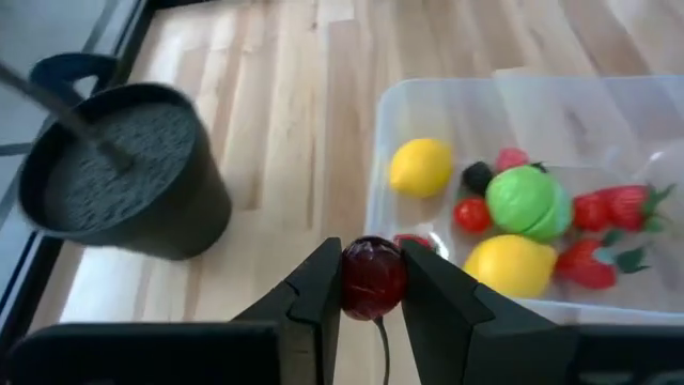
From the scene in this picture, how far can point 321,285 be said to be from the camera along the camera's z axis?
73mm

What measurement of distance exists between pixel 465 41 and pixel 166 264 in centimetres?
35.3

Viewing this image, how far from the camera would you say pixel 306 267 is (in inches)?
3.23

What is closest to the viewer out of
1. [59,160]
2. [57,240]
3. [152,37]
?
[59,160]

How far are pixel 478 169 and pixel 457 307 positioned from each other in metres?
0.21

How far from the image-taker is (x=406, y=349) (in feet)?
0.73

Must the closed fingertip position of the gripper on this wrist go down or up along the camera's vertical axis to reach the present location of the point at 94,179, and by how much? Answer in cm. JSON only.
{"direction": "up", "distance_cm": 3.0}

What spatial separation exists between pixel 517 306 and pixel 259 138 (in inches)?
11.74

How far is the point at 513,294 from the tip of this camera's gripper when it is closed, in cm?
13.0

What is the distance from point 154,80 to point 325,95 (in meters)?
0.21

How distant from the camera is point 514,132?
0.954 ft

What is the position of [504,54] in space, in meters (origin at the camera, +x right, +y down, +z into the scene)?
(0.157, -0.139, 0.337)

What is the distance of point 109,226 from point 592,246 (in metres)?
0.28

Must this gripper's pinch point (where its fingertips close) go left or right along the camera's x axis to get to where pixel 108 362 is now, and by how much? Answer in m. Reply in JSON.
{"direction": "left", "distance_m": 0.034}

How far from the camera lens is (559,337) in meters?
0.04

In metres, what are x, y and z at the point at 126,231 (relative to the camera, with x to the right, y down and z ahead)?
(-0.125, 0.020, 0.196)

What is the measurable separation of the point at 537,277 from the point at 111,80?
450mm

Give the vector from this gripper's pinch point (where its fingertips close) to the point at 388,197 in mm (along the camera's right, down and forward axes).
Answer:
(25, -18, 168)

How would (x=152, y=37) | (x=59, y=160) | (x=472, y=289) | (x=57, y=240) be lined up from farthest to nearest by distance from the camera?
1. (x=152, y=37)
2. (x=57, y=240)
3. (x=59, y=160)
4. (x=472, y=289)

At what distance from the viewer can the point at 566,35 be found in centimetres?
33.8

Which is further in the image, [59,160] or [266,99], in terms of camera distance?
[266,99]

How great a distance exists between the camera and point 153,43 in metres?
0.43

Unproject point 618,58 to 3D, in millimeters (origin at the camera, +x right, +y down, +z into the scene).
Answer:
(251, -126, 314)

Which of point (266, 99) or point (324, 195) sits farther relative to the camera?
point (266, 99)

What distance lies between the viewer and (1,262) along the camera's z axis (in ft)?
0.97

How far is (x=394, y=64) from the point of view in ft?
1.15
